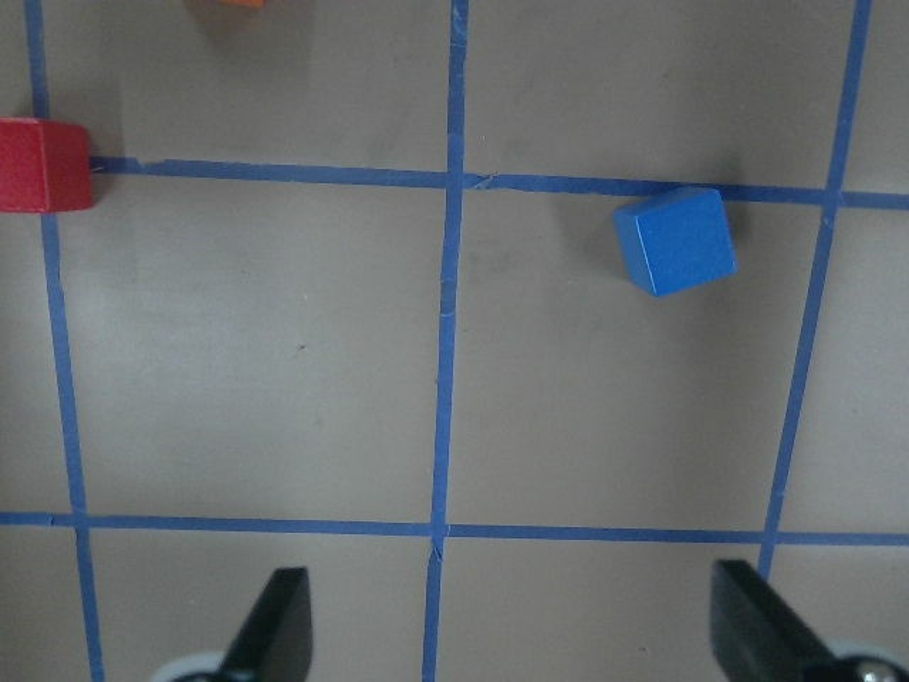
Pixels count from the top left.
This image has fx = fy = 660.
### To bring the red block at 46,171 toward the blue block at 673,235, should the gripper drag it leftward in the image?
no

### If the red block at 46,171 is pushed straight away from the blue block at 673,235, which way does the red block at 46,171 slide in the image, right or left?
left

